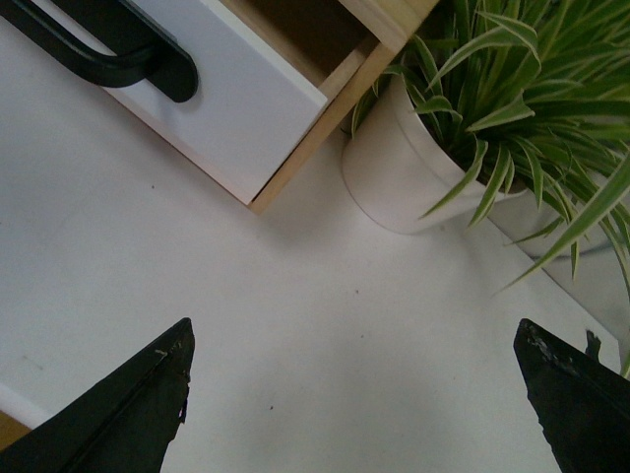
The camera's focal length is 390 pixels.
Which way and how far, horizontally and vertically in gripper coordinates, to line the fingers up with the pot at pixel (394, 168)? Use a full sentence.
Move the gripper 67 mm to the right and 59 mm down.

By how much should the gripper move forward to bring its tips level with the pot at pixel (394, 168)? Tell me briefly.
Looks like 289 mm.

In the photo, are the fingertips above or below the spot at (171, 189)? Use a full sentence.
In the photo, the fingertips are below the spot at (171, 189).

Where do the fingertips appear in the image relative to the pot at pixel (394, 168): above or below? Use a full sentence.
The fingertips appear below the pot at pixel (394, 168) in the image.

